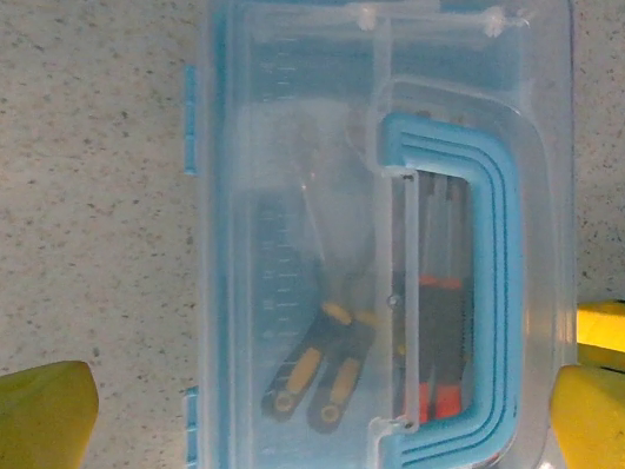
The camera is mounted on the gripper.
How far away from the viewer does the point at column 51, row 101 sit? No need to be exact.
About 26 cm
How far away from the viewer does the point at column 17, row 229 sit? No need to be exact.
About 26 cm
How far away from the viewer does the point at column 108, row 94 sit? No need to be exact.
About 27 cm
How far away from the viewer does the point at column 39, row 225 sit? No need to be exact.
About 27 cm
